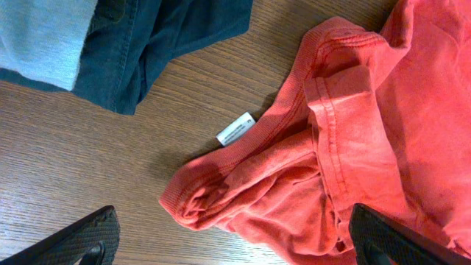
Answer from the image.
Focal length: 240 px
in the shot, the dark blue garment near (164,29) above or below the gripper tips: above
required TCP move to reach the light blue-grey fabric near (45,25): 0.08 m to the left, 0.07 m up, 0.04 m forward
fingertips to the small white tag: 0.11 m
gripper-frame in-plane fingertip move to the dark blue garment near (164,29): 0.04 m to the left, 0.07 m up
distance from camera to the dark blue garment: 0.14 m
